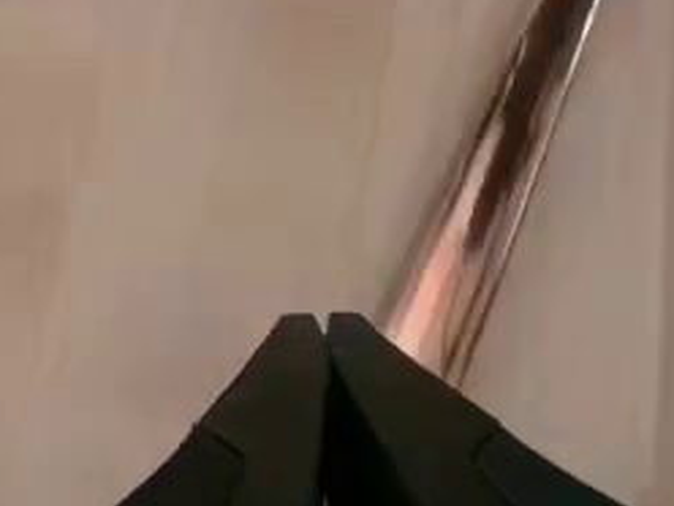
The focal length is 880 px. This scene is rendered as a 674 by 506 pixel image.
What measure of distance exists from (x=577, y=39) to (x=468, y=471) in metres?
0.10

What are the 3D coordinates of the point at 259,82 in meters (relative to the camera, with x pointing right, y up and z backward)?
(-0.013, 0.028, -0.142)

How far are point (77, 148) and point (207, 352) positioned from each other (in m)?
0.04

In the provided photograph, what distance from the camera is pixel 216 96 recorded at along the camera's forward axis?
0.14 m

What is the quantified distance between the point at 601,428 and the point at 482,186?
0.130ft

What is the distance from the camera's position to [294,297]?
0.13 metres

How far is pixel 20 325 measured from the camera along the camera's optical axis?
130 mm

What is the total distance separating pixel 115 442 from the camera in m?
0.13

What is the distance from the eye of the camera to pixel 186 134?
0.14 meters

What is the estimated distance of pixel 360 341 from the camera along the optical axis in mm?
95

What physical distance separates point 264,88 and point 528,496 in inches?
3.62

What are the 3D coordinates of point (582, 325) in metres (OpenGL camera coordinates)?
(0.036, -0.011, -0.137)

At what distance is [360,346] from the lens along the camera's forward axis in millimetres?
94

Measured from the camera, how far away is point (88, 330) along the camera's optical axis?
0.430ft

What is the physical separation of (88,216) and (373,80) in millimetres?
51

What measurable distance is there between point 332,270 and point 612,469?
0.05 meters

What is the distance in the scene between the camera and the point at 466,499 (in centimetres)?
6.5

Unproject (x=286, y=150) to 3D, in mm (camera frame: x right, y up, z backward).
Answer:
(-8, 16, -139)
